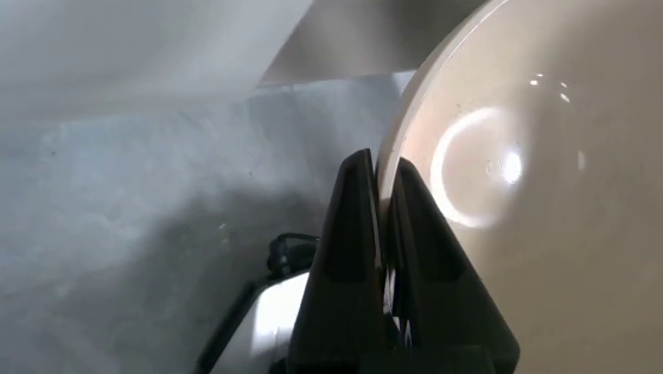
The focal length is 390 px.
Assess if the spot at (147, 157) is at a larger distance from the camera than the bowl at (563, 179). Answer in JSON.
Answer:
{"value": true}
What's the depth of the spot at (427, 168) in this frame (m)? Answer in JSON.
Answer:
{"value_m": 0.150}
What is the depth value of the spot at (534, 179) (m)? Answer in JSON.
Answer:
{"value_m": 0.164}
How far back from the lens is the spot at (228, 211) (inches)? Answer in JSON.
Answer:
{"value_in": 28.0}
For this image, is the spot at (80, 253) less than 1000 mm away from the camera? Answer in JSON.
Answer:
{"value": true}
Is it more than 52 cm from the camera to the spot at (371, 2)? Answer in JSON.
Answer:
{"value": true}
